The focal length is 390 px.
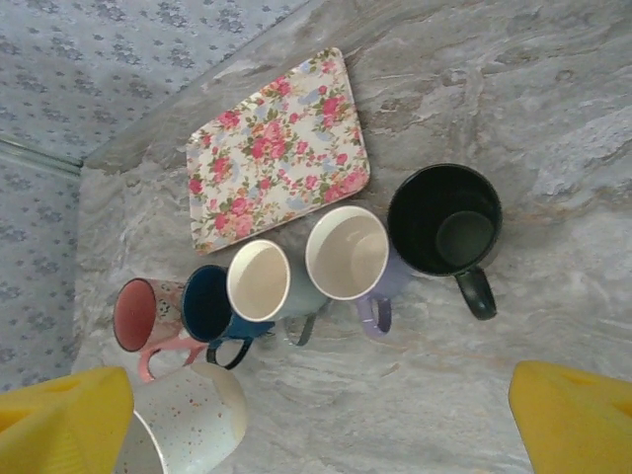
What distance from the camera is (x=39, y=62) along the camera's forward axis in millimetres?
626

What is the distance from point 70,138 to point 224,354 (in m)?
0.618

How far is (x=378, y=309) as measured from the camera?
386 millimetres

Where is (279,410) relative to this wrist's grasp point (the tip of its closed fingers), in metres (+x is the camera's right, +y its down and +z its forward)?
(-0.046, 0.172, 0.368)

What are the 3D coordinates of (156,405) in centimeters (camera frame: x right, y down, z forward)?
(-12.0, 12.6, 28.6)

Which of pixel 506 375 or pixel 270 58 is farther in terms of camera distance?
pixel 270 58

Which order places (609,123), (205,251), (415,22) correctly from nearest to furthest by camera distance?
1. (609,123)
2. (415,22)
3. (205,251)

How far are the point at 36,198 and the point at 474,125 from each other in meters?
0.874

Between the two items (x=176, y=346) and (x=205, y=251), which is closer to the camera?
(x=176, y=346)

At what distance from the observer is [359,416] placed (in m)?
0.407

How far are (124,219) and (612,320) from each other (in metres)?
0.736

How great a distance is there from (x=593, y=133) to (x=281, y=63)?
41.5 centimetres

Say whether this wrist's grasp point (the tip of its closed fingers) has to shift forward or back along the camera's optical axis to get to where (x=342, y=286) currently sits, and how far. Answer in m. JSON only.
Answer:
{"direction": "forward", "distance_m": 0.300}

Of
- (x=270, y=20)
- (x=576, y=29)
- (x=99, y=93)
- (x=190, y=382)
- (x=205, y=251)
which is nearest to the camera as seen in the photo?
(x=190, y=382)

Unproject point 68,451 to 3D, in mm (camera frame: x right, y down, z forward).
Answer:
(-47, 40, 72)

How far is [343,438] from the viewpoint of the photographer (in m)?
0.413

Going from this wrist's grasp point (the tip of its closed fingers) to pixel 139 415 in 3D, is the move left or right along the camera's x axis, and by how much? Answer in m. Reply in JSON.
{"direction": "left", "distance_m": 0.130}

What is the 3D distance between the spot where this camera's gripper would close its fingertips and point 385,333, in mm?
280

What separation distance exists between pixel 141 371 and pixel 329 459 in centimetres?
23.3

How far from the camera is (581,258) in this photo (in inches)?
12.95

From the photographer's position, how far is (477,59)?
16.20 inches

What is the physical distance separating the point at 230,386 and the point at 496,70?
1.329 feet

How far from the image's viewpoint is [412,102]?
44.4 centimetres

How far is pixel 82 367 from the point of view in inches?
27.76

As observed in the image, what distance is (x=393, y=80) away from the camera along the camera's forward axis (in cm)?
46.3

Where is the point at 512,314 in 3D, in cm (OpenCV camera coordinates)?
(17.7, 7.0, 34.9)

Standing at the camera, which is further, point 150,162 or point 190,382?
point 150,162
